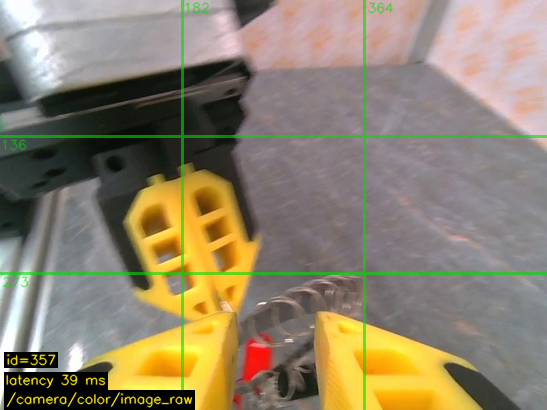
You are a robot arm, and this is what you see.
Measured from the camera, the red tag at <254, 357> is 26.8 centimeters away.
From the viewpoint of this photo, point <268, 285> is 32.1 centimeters away.
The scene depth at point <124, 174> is 11.5 centimeters.
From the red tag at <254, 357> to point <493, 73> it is 67.4 centimeters.
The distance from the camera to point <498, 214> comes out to 42.0 centimeters.
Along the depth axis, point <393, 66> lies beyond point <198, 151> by 59.3 centimeters.
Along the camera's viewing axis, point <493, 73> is 63.2 centimeters out.
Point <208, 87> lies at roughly 13.1 centimeters from the camera.
